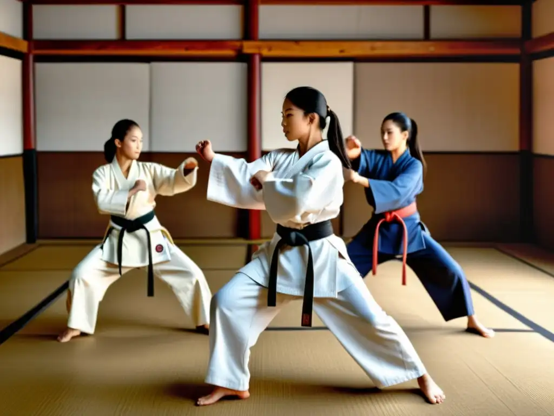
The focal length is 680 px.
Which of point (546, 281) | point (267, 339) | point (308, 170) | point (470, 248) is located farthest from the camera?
point (470, 248)

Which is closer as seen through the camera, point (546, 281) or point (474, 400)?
point (474, 400)

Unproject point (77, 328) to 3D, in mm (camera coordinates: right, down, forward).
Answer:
(-1018, 615, 3457)

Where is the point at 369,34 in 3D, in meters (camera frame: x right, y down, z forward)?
(0.91, -1.70, 6.64)

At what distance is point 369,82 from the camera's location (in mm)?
6664

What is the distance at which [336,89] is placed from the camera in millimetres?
6672

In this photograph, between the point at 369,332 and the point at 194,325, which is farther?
the point at 194,325

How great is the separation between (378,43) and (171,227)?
108 inches

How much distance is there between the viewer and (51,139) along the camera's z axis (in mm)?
6738

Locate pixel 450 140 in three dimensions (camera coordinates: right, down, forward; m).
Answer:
(1.73, -0.67, 6.73)

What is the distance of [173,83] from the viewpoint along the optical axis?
671 cm

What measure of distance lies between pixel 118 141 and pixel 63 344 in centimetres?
108

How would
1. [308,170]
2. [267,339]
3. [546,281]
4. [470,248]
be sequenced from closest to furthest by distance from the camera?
1. [308,170]
2. [267,339]
3. [546,281]
4. [470,248]

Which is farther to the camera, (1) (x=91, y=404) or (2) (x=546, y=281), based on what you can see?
(2) (x=546, y=281)

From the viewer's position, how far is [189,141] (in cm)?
680

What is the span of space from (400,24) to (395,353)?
15.4 ft

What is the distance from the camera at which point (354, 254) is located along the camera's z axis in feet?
12.1

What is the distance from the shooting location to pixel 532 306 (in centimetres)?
408

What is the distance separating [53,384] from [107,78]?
444 centimetres

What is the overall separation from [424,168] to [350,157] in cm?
43

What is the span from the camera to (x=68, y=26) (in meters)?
6.64

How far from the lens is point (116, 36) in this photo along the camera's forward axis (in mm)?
6648

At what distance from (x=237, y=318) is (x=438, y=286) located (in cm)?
140
